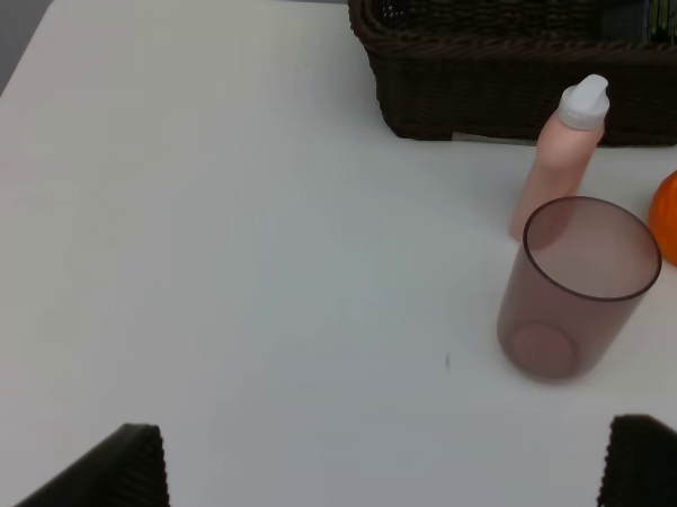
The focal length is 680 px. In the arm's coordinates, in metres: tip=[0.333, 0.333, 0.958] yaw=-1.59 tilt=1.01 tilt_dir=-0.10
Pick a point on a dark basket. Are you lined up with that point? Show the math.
Dark basket: pixel (529, 79)
Going straight down, the gripper lands: below the picture
Error right in the picture ≈ 0.132 m
Error up in the picture ≈ 0.325 m
Picture right, in the arm's axes = (cos(yaw), sin(yaw)) = (cos(-1.59), sin(-1.59)) = (-0.019, -1.000)
Picture up, in the arm's axes = (-sin(yaw), cos(yaw)) = (1.000, -0.019)
Move = error right × picture right + error up × picture up = 0.132 × (-0.019, -1.000) + 0.325 × (1.000, -0.019) = (0.322, -0.138) m
Target = tip + move = (0.333, 0.333) + (0.322, -0.138) = (0.655, 0.195) m
Length of the move = √(0.322² + (-0.138)²) = 0.350 m
Lined up (within 0.02 m)? 0.350 ≥ 0.02, so no
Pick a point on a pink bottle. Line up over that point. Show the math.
Pink bottle: pixel (563, 158)
Going straight down, the gripper lands: below the picture
Error right in the picture ≈ 0.137 m
Error up in the picture ≈ 0.243 m
Picture right, in the arm's axes = (cos(yaw), sin(yaw)) = (cos(-1.59), sin(-1.59)) = (-0.019, -1.000)
Picture up, in the arm's axes = (-sin(yaw), cos(yaw)) = (1.000, -0.019)
Move = error right × picture right + error up × picture up = 0.137 × (-0.019, -1.000) + 0.243 × (1.000, -0.019) = (0.240, -0.142) m
Target = tip + move = (0.333, 0.333) + (0.240, -0.142) = (0.573, 0.191) m
Length of the move = √(0.240² + (-0.142)²) = 0.279 m
Already lined up (within 0.02 m)? 0.279 ≥ 0.02, so no
